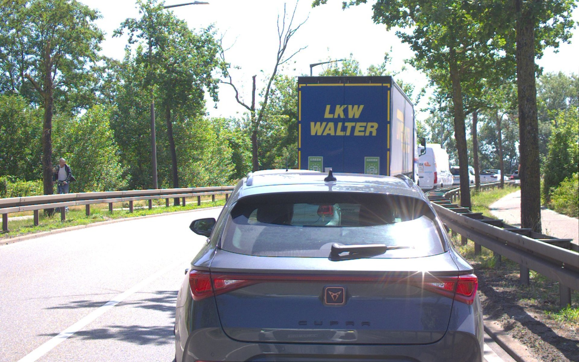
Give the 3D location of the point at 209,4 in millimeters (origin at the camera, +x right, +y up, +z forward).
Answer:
(-3476, 7632, 45973)

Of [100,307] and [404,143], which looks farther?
[404,143]

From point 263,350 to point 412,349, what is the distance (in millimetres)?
696

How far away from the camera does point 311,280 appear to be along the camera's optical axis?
4.91 metres

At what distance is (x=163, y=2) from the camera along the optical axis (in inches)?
1536

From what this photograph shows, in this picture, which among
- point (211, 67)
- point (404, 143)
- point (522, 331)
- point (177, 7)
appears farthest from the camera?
point (177, 7)

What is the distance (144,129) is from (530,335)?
44248 mm

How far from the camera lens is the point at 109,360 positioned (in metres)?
8.02

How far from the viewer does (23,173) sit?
52.7 m

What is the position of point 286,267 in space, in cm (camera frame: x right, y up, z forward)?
(0, -43, 499)

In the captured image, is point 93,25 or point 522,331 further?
point 93,25

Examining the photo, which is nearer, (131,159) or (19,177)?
(19,177)

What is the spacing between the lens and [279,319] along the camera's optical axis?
194 inches

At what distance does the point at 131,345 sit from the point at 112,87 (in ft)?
185

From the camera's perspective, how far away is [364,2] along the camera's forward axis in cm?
2656

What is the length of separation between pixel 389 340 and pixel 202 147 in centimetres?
4838

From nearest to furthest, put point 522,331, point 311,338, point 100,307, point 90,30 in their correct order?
1. point 311,338
2. point 522,331
3. point 100,307
4. point 90,30

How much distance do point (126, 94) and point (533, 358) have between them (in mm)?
58204

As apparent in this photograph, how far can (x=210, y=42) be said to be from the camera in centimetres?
3968

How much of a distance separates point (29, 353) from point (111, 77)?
5852cm

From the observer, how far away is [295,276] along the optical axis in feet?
16.2

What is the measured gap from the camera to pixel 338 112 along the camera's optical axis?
28.2 m

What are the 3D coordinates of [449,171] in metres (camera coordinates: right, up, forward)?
(8.00, 0.27, 51.08)
